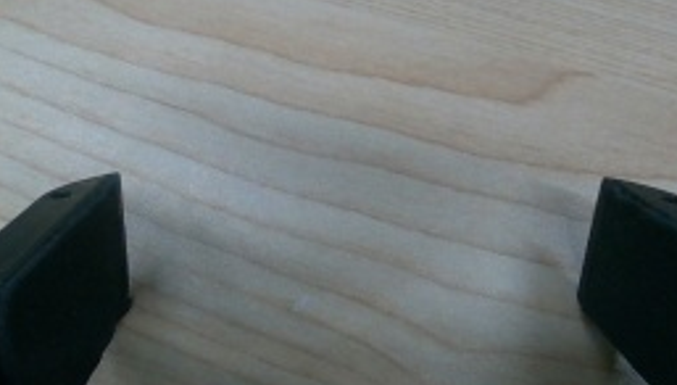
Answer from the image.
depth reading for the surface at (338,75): 125 millimetres.
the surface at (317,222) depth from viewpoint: 109 millimetres.
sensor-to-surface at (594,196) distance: 115 millimetres.
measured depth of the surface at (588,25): 135 millimetres.
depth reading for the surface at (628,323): 83 millimetres.
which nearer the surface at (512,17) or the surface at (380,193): The surface at (380,193).
